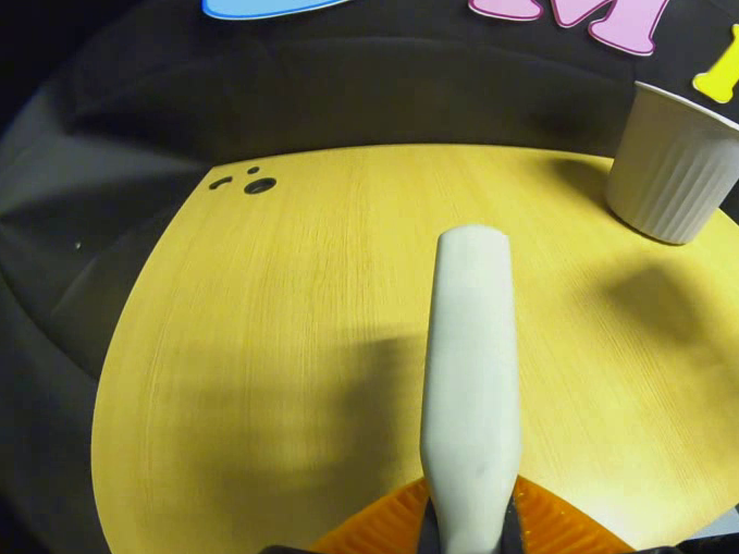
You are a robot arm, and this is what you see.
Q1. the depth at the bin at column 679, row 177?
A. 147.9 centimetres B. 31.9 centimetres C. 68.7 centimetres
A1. B

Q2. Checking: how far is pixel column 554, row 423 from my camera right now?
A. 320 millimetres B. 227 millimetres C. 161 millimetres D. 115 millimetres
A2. B

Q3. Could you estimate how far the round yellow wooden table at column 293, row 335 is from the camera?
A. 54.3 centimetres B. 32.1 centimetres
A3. B

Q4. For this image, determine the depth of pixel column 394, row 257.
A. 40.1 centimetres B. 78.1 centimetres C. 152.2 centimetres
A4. A

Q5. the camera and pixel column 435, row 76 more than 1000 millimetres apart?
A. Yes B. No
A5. B

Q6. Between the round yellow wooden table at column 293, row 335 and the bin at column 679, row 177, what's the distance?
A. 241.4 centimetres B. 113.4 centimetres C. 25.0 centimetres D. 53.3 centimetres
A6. D

